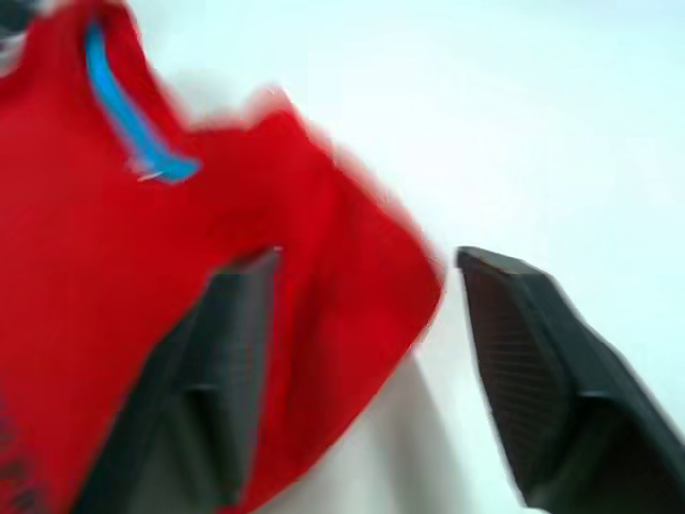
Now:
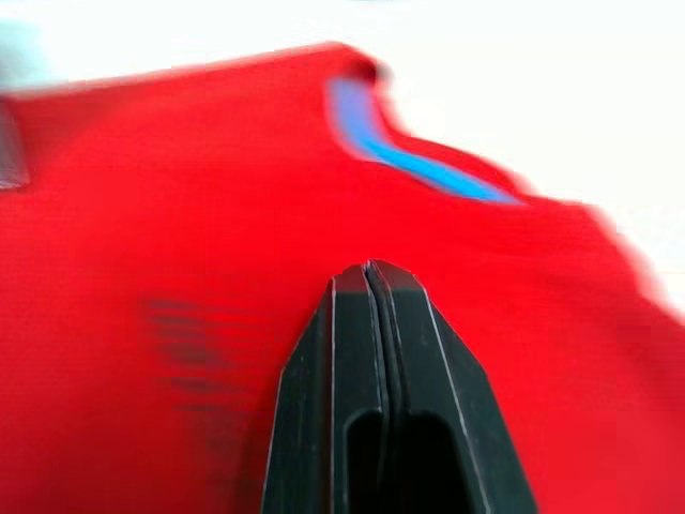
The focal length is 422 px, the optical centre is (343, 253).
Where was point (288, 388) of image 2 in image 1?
on the gripper
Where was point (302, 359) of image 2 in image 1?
on the gripper
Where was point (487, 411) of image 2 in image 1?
on the gripper
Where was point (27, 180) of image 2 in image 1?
out of view
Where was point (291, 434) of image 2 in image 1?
on the gripper
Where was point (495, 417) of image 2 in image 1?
on the gripper
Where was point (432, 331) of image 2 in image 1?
on the gripper
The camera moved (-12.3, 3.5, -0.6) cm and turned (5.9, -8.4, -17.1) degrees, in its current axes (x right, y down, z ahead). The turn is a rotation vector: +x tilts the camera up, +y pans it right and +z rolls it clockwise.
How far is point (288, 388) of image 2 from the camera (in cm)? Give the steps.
In image 1: it moves with the camera, so can't triangulate
Depth by eye: about 6.2 cm
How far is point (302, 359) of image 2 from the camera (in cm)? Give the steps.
In image 1: it moves with the camera, so can't triangulate
Depth by eye: about 6.6 cm
